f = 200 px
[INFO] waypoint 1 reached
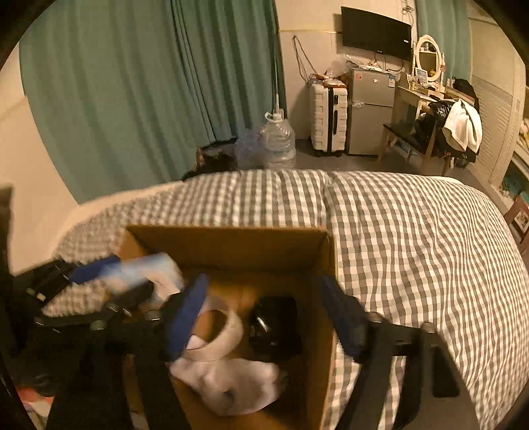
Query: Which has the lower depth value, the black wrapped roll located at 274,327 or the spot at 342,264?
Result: the black wrapped roll located at 274,327
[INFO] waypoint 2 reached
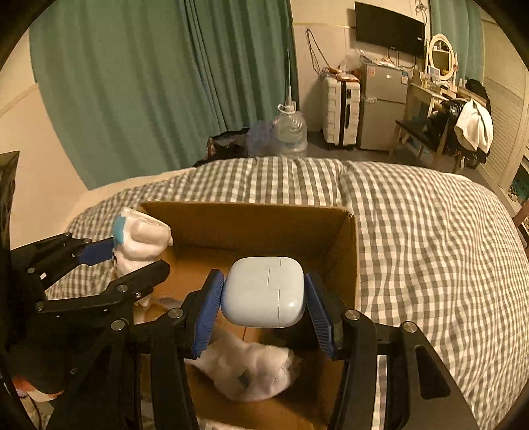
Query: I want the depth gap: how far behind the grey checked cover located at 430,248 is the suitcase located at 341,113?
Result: approximately 1.149 m
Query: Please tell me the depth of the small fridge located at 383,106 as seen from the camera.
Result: approximately 1.259 m
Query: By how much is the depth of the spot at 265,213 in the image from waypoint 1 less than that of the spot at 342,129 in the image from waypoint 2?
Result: 1.179 m
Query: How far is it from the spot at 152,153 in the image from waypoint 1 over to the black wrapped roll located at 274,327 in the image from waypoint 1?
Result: approximately 1.402 m
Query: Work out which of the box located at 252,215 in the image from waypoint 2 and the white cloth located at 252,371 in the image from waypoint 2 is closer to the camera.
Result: the white cloth
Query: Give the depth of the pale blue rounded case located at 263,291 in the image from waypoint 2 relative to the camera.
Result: approximately 0.102 m
